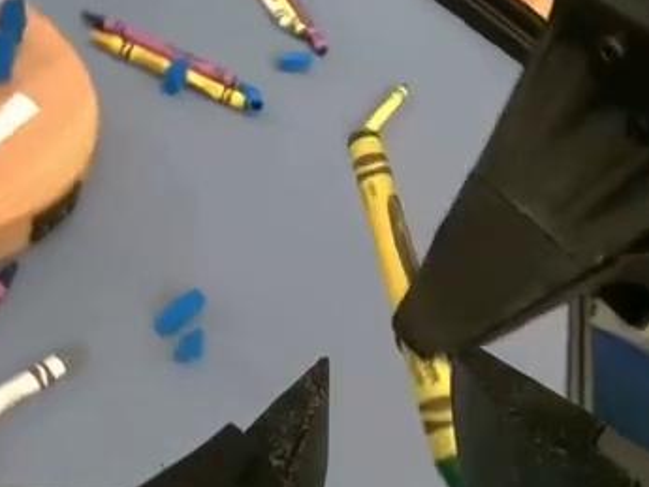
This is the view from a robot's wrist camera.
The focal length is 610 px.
Prompt: Could you estimate how far the spot at pixel 420,281 is from the camera? No need to be exact.
Response: About 13 centimeters

Prompt: does the spot at pixel 388,433 sit closer to the lens than the spot at pixel 25,275 does
Write 1 for yes and 0 for no.
Response: 0

Prompt: How far into the scene is the spot at pixel 465,78, counting from the camera? No need to be exact.
Response: About 52 centimeters

